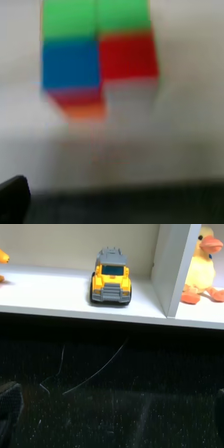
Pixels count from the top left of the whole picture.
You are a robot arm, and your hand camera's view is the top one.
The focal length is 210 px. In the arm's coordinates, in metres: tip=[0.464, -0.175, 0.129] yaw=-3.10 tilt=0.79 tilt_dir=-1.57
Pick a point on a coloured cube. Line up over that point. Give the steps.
Coloured cube: at (93, 61)
Going straight down, the gripper lands at: (127, 181)
Gap right in the image ~ -0.019 m
Gap up in the image ~ 0.053 m
Image right, in the arm's axes = (cos(yaw), sin(yaw)) = (cos(-3.10), sin(-3.10)) = (-0.999, -0.042)
Image up, in the arm's axes = (-sin(yaw), cos(yaw)) = (0.042, -0.999)
Move = gap right * image right + gap up * image up = -0.019 * (-0.999, -0.042) + 0.053 * (0.042, -0.999) = (0.021, -0.052) m
Target = tip + move = (0.464, -0.175) + (0.021, -0.052) = (0.485, -0.227) m
Distance to move = sqrt(0.021**2 + (-0.052)**2) = 0.056 m
Lined up before moving (within 0.02 m)? 0.056 >= 0.02, so no
